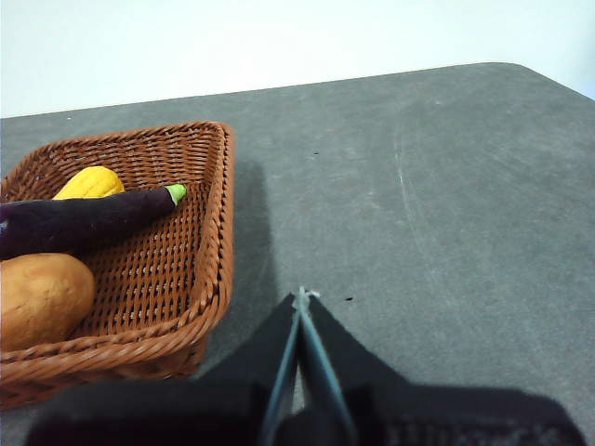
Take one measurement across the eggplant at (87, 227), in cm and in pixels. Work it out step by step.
True size ≈ 3.9 cm
Opposite edges: (84, 198), (90, 251)
Size in pixels = sqrt((90 - 84)^2 + (251 - 198)^2) = 53 px
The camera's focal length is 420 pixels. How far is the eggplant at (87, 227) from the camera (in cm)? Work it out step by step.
Depth = focal length * true size / size in pixels = 420 * 3.9 / 53 = 30.9 cm
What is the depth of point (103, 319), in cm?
27.9
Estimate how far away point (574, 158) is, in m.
0.426
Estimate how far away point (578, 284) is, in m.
0.286
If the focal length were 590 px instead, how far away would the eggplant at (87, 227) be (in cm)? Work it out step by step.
Depth = focal length * true size / size in pixels = 590 * 3.9 / 53 = 43.4 cm
